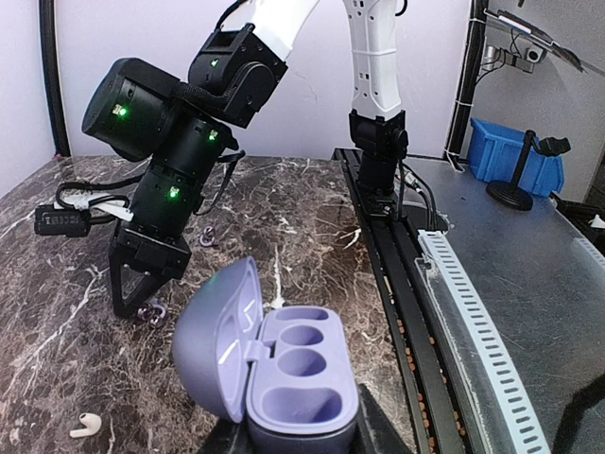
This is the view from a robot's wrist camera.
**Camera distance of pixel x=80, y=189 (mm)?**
It's 249 mm away.

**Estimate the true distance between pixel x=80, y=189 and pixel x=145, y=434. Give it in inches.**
About 8.5 in.

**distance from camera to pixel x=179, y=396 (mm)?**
Pixel x=179, y=396 sits about 230 mm away.

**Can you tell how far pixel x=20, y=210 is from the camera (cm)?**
That's 44.4 cm.

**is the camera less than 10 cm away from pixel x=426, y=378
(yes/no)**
no

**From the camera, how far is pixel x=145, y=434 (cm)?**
Estimated at 19.6 cm.

